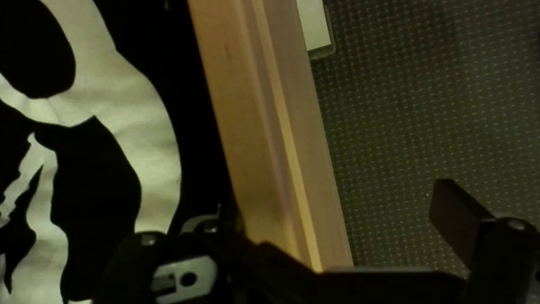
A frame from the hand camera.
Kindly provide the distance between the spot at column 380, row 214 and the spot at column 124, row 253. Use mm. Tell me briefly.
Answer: About 1108 millimeters, straight-line.
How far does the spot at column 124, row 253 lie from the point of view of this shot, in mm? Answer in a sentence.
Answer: The spot at column 124, row 253 sits about 100 millimeters away.
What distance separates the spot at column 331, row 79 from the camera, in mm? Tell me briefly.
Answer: Somewhere near 1106 millimeters.
